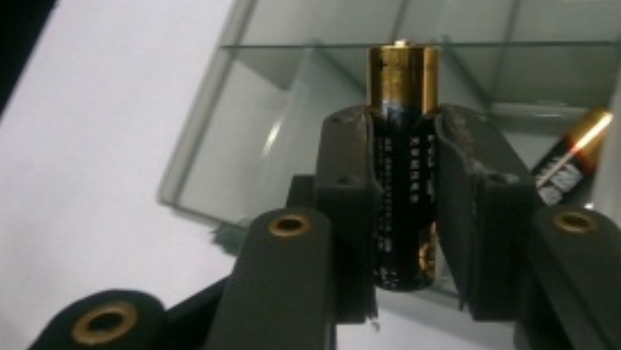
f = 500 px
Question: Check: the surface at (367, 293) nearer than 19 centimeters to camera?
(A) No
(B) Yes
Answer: (B) Yes

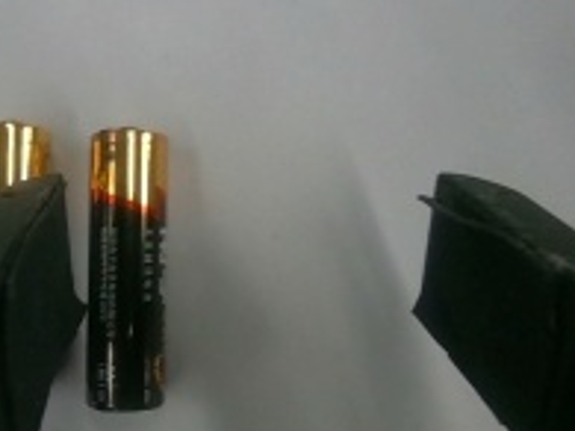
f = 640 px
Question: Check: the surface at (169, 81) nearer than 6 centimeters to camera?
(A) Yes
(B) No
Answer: (B) No

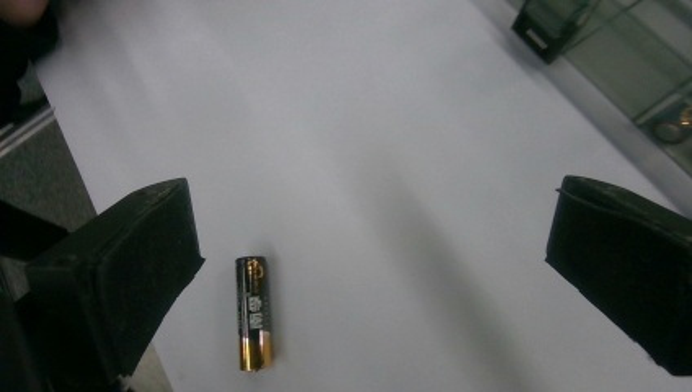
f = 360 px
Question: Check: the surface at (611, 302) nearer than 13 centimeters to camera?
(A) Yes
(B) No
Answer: (A) Yes

